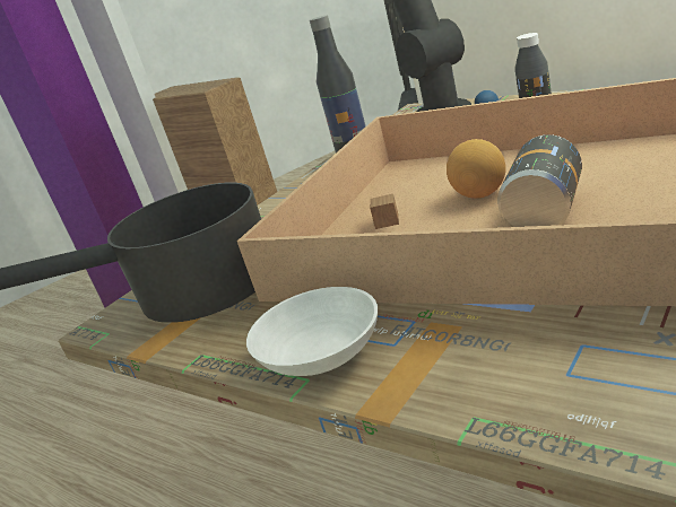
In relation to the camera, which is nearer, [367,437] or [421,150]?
[367,437]

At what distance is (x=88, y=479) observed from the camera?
1721mm

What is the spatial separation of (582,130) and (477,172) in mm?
211

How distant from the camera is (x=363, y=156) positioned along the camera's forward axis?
92.6 centimetres

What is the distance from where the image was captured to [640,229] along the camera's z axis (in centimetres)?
48.9

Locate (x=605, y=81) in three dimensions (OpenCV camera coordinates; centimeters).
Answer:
(47.8, -30.7, 112.6)

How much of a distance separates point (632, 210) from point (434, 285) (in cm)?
23.9

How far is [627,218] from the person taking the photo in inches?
25.51

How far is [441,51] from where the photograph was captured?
1.01 metres

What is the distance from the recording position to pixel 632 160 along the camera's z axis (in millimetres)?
770

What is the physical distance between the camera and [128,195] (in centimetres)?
227.0

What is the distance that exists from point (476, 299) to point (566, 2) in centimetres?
75.2

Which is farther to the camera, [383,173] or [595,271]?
[383,173]

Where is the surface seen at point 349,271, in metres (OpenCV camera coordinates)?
(0.012, 0.018, 0.632)

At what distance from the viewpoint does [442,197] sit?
824mm

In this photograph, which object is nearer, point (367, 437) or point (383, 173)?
point (367, 437)

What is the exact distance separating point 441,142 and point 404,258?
0.41 m
